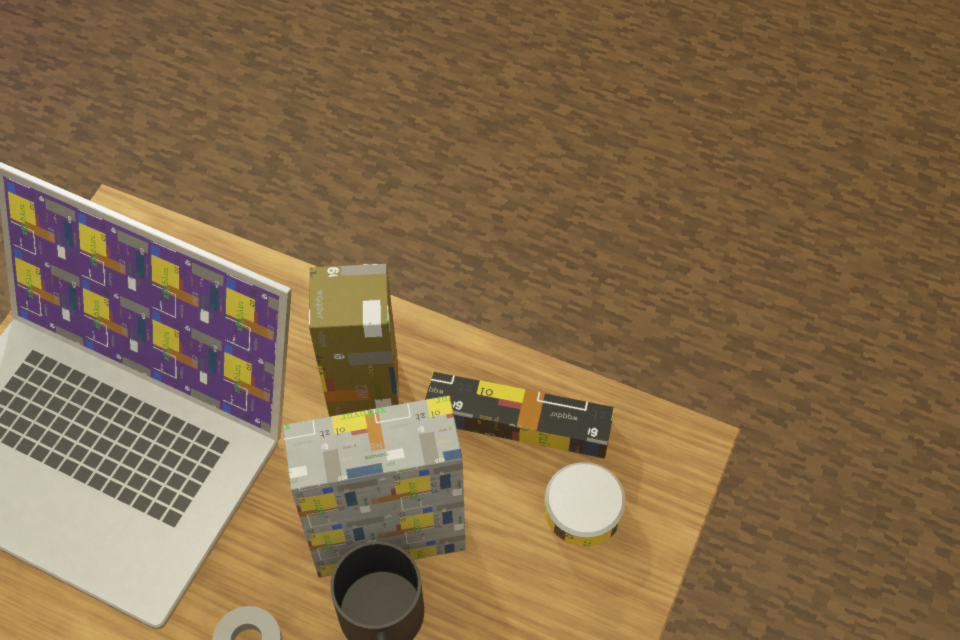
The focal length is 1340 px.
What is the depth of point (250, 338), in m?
1.393
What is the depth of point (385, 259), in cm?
268.6
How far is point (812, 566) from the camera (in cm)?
235.9
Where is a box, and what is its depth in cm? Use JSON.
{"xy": [525, 414], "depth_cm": 146.1}
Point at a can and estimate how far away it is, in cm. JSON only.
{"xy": [584, 504], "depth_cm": 141.0}
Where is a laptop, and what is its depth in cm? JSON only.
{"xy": [128, 397], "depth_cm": 150.1}
